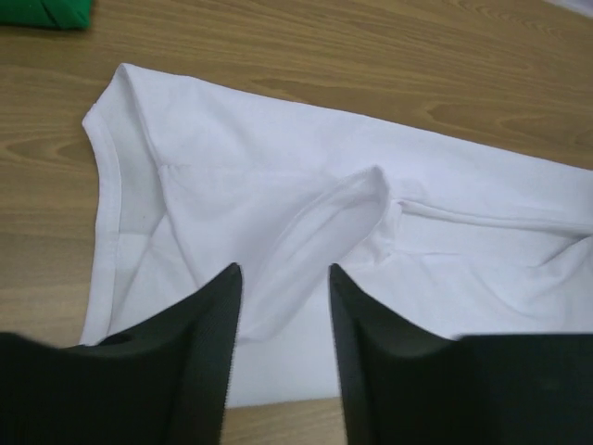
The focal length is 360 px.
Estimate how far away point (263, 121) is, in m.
0.30
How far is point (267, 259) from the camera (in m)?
0.27
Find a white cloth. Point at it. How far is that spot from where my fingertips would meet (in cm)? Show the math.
Where the fingertips would meet: pixel (283, 272), depth ≈ 14.9 cm
White cloth: pixel (466, 235), depth ≈ 34.6 cm
Forward = object depth - fingertip depth = 34.6 - 14.9 = 19.7 cm
Right of the fingertips ≈ 16.7 cm
Down from the fingertips ≈ -1.0 cm
Total distance = √(forward² + right² + down²) = √(19.7² + 16.7² + (-1.0)²) = 25.8 cm
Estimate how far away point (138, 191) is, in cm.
24.9
